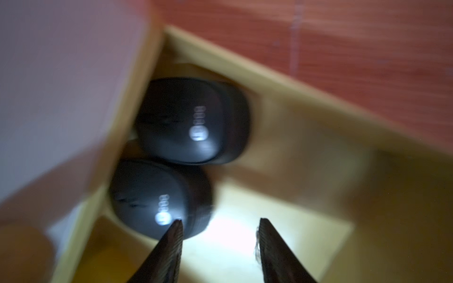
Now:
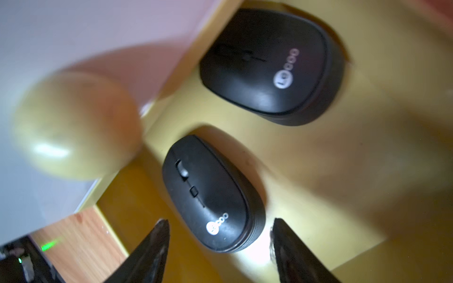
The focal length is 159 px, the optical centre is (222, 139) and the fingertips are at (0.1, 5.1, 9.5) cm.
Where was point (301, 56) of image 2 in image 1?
[207, 111]
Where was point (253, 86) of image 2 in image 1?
[179, 144]
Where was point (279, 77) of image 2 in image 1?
[193, 132]
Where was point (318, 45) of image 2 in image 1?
[216, 99]
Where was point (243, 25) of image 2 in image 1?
[156, 95]
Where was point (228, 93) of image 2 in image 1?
[164, 154]
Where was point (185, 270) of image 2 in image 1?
out of view
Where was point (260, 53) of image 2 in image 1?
[175, 115]
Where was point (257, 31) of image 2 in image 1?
[167, 98]
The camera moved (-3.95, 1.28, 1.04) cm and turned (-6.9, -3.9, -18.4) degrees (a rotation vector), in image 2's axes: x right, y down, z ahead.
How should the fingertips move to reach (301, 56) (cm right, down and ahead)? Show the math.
Same point in image 1: (207, 111)
Lens distortion: small
With the camera's turn undone = (207, 111) rotated by (6.9, 3.9, 18.4) degrees = (230, 89)
Shift in x = 230 − 301 = -71 px
Pixels from centre = 230 − 222 = 8 px
Depth = (focal length × move right − pixels from centre × move ahead) ÷ shift = (159 × (-3.95) − 8 × 1.04) ÷ (-71) = (-628.05 − 8.32) ÷ (-71) = -636.37 ÷ (-71) = 9.0 cm
Right of the camera ≈ 4.5 cm
Down from the camera ≈ -4.3 cm
Offset = (right, down, depth) − fingertips = (4.5, -4.3, 9.0) − (0.1, 5.1, 9.5) = (4.4, -9.4, -0.5) cm
Is that point where the fingertips would close? no
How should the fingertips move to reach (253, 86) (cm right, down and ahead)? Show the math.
Same point in image 1: (179, 144)
Lens distortion: small
With the camera's turn undone = (179, 144) rotated by (6.9, 3.9, 18.4) degrees = (194, 113)
Shift in x = 194 − 253 = -59 px
Pixels from centre = 194 − 222 = -28 px
Depth = (focal length × move right − pixels from centre × move ahead) ÷ shift = (159 × (-3.95) − (-28) × 1.04) ÷ (-59) = (-628.05 − (-29.12)) ÷ (-59) = -598.93 ÷ (-59) = 10.2 cm
Right of the camera ≈ 2.0 cm
Down from the camera ≈ -3.2 cm
Offset = (right, down, depth) − fingertips = (2.0, -3.2, 10.2) − (0.1, 5.1, 9.5) = (1.9, -8.3, 0.7) cm
Is that point where the fingertips would close? no
